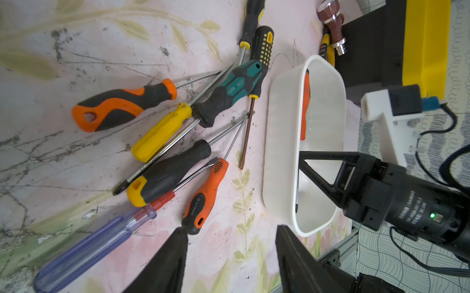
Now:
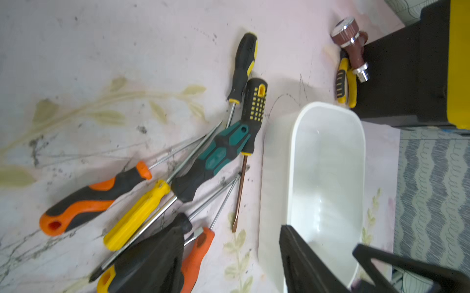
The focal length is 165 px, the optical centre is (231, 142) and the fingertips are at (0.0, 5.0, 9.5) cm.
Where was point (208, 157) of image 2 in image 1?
[228, 84]
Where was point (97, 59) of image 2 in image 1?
out of view
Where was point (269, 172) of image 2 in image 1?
[274, 118]
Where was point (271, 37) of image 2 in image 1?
out of view
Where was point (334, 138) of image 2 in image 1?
[325, 93]
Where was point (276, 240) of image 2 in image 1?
[284, 174]
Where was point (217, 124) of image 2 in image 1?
[229, 65]
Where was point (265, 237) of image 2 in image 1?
[270, 175]
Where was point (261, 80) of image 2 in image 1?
[269, 28]
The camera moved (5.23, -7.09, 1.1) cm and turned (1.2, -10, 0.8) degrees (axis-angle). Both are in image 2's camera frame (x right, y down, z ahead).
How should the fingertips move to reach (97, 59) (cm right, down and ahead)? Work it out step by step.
Match in image 1: out of view, so can't triangulate
Estimated depth ~ 15.0 cm
Right of the camera ~ -12.2 cm
Down from the camera ~ -7.1 cm
Offset = (right, down, depth) - fingertips = (-12.2, -7.1, 15.0) - (0.0, 5.0, 9.5) = (-12.2, -12.1, 5.5) cm
Between the fingers? no
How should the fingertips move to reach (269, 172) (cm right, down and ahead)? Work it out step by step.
Match in image 1: (274, 118)
Lens distortion: small
Corrected for the turn = (274, 118) rotated by (-1.2, 10, -0.8) degrees = (306, 119)
Disparity in y = 119 - 172 = -53 px
Pixels from centre = 119 - 142 = -23 px
Depth = (focal length * move down - pixels from centre * move ahead) / disparity = (165 * (-7.09) - (-23) * 1.1) / (-53) = (-1169.85 - (-25.3)) / (-53) = -1144.55 / (-53) = 21.6 cm
Right of the camera ~ 4.9 cm
Down from the camera ~ 3.6 cm
Offset = (right, down, depth) - fingertips = (4.9, 3.6, 21.6) - (0.0, 5.0, 9.5) = (4.9, -1.4, 12.1) cm
Between the fingers? no
